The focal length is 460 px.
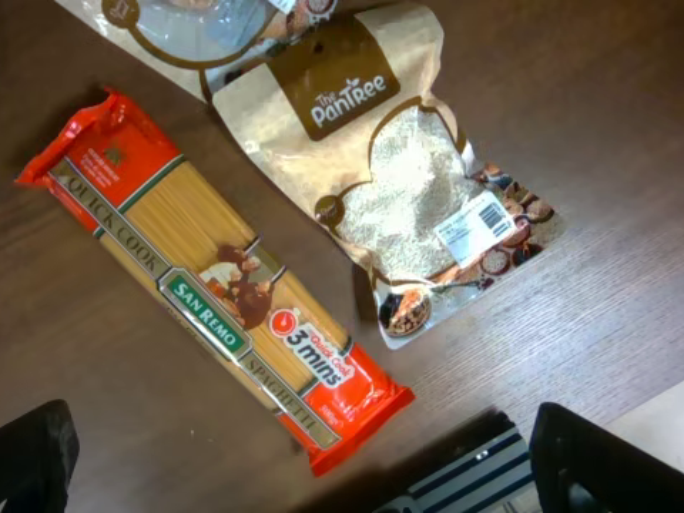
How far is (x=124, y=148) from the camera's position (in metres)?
0.29

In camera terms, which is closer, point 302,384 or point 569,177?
point 302,384

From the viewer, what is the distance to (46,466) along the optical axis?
80 mm

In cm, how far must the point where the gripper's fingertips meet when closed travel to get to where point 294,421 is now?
26.5

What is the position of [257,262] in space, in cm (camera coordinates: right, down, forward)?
(-6.0, 0.5, 32.3)

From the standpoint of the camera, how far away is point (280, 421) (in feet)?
1.16

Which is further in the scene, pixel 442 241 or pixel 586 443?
pixel 442 241

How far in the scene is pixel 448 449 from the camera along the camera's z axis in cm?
40.1

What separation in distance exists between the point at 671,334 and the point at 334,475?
310 mm

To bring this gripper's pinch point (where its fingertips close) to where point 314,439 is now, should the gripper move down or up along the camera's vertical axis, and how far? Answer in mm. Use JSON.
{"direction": "down", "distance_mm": 104}

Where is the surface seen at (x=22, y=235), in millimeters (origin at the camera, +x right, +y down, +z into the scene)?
(-234, -15, 319)

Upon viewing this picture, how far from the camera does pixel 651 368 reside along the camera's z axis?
16.36 inches

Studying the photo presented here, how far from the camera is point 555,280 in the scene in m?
0.39

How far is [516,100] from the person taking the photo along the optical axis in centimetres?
35.8

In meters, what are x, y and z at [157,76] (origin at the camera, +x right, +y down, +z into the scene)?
(-0.130, -0.127, 0.316)

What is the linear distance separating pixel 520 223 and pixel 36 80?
0.36 meters

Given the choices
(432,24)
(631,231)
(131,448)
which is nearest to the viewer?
(432,24)

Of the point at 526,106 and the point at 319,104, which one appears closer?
the point at 319,104

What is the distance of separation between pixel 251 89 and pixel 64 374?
258 millimetres

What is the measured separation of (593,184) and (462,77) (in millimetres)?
136

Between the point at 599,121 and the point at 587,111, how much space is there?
1.2cm

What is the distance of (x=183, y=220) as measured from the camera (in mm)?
306

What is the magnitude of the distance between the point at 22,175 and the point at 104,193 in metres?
0.06

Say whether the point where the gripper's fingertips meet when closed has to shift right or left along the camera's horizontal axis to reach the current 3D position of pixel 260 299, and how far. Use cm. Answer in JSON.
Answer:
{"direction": "left", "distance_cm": 5.0}

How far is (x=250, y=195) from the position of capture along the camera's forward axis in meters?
0.34

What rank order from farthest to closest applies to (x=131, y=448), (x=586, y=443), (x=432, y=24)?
1. (x=131, y=448)
2. (x=432, y=24)
3. (x=586, y=443)

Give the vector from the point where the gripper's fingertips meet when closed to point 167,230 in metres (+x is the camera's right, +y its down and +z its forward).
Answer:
(-0.110, -0.053, 0.209)
